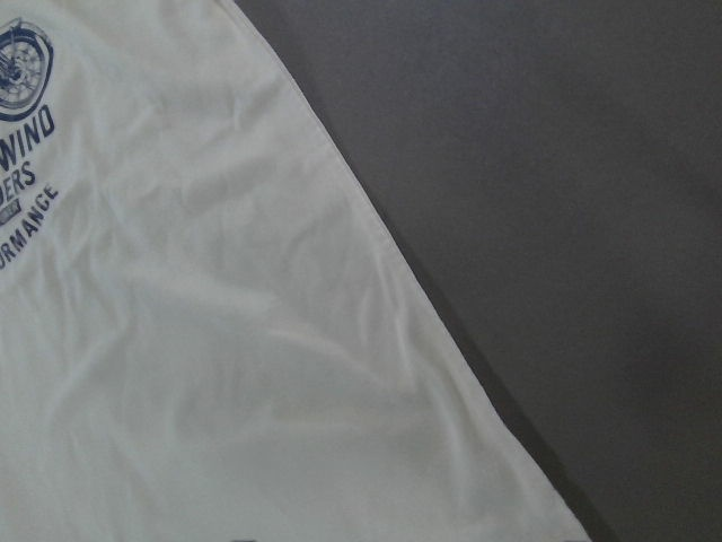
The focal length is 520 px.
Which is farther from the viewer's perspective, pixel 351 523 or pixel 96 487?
pixel 96 487

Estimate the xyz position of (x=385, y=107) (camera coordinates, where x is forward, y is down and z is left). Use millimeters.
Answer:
(201, -62, -9)

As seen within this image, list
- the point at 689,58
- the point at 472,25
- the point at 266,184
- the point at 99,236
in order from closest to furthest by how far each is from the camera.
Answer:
1. the point at 689,58
2. the point at 472,25
3. the point at 266,184
4. the point at 99,236

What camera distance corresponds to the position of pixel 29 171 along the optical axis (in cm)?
25.5

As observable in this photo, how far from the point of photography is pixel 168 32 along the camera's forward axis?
0.23m

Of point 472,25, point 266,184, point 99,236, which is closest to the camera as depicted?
point 472,25

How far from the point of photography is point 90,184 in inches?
9.52

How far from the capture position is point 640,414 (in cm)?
16.7

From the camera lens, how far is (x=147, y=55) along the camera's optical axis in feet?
0.77

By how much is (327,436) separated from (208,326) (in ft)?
0.22

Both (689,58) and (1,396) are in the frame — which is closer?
(689,58)

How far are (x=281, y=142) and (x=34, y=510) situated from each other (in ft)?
0.67

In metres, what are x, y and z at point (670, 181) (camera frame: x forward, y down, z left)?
(0.168, -0.028, -0.100)

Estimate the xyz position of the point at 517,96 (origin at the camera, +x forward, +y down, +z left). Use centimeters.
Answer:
(18.5, -6.1, -5.5)

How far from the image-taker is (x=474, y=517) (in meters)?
0.18

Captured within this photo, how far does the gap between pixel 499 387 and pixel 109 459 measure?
17.1 centimetres

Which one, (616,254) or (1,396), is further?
(1,396)

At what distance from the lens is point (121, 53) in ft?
0.79

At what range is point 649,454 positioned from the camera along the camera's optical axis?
6.52 inches

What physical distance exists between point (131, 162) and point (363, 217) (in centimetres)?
11.4

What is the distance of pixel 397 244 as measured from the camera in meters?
0.20

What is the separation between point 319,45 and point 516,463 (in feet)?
0.57
